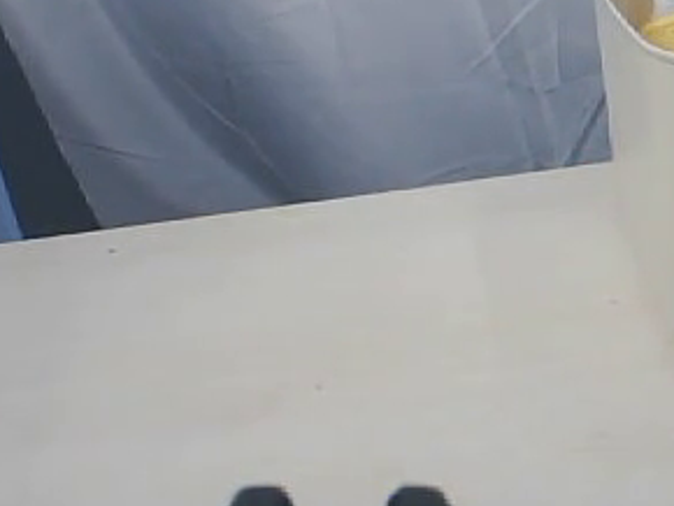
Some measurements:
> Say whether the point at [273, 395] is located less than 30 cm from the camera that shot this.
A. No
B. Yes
A. No
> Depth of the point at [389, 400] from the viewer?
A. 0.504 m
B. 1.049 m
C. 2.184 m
A. 0.504 m
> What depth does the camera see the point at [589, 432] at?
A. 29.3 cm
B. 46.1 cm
B. 46.1 cm
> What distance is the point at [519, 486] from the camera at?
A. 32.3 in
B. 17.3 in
B. 17.3 in
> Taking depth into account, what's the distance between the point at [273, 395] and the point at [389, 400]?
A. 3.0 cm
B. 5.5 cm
B. 5.5 cm
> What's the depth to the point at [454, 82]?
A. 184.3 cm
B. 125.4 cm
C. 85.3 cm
C. 85.3 cm
